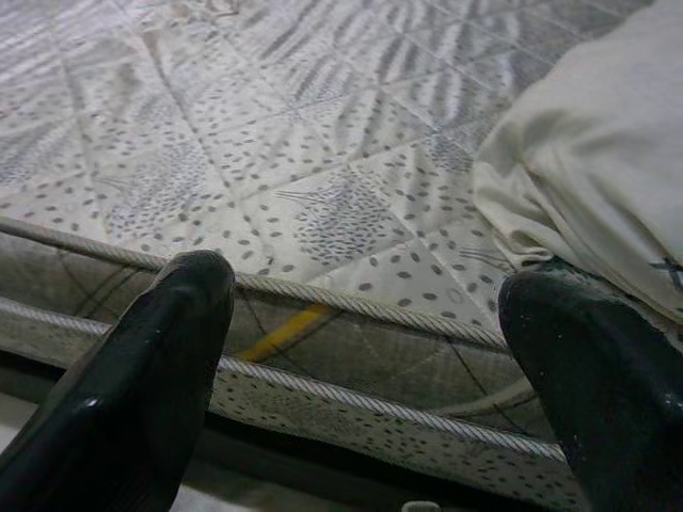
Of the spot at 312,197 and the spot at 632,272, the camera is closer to the spot at 632,272.
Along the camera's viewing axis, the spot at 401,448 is 35.9 centimetres out.
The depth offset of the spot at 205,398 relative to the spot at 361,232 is -23.9 centimetres.
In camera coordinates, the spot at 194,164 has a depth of 38.5 centimetres.
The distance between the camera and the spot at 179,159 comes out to 39.0 centimetres.
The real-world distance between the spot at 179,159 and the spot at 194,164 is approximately 1.8 centimetres.
